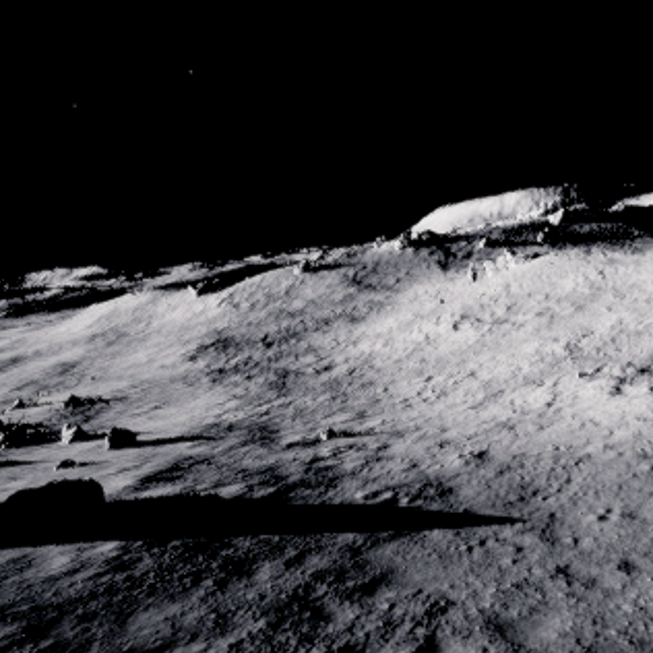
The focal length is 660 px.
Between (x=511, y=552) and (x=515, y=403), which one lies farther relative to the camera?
(x=515, y=403)

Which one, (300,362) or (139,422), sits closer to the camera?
(139,422)

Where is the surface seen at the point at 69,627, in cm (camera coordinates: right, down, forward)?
(-380, 455, 1016)

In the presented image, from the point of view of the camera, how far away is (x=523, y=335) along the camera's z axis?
4748 cm

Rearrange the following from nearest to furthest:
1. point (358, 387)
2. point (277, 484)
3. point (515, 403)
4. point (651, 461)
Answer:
point (651, 461), point (277, 484), point (515, 403), point (358, 387)

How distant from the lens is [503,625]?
8905mm

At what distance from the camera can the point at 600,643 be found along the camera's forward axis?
8.13 meters

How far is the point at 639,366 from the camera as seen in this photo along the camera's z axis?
30771 millimetres

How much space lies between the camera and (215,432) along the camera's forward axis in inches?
1384

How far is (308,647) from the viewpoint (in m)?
8.83

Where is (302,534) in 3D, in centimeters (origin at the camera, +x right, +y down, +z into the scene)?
(-44, 437, 1370)

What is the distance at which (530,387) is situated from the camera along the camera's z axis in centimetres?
3282

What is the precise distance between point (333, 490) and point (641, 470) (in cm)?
781

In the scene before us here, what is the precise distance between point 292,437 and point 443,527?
52.0 ft

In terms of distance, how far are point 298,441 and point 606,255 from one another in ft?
161

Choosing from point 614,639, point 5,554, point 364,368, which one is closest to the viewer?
point 614,639

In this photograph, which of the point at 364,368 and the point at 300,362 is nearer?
the point at 364,368

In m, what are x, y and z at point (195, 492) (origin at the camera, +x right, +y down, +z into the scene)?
(-3.56, 4.71, 18.73)

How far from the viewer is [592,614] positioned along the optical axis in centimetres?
894

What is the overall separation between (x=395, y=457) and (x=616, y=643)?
12799 mm

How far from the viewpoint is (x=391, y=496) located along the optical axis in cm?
1595

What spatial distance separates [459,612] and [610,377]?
23.8 metres

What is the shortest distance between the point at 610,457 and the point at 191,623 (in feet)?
39.3
